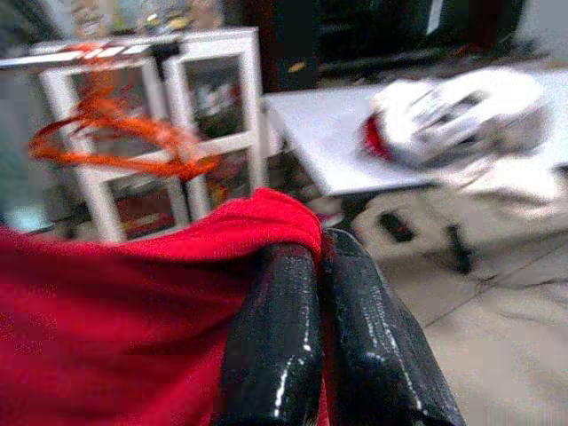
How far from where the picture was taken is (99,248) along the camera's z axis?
0.094 metres

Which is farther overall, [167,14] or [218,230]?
[167,14]

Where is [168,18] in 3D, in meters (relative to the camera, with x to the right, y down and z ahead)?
(-0.442, -0.741, 1.407)

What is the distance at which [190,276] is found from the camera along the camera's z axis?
0.305ft

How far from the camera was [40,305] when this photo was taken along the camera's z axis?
0.099 m

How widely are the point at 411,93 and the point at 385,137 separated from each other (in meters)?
0.115

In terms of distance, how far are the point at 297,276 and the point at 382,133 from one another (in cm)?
60.4

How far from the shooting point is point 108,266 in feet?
0.303

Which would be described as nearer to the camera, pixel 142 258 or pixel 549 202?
pixel 142 258

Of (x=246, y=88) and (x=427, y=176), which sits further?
(x=246, y=88)

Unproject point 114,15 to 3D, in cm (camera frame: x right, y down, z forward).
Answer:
(-61.1, -70.6, 132.4)

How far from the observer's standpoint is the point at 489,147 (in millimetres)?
574

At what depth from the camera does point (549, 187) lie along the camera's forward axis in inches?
22.92

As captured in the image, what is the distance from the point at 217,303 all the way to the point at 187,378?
0.025 meters

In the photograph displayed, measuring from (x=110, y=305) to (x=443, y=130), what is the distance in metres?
0.560

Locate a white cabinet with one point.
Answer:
(214, 89)

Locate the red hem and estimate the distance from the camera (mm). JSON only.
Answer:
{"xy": [258, 223], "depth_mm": 87}

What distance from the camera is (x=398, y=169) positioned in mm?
618

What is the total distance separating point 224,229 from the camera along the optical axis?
88 mm
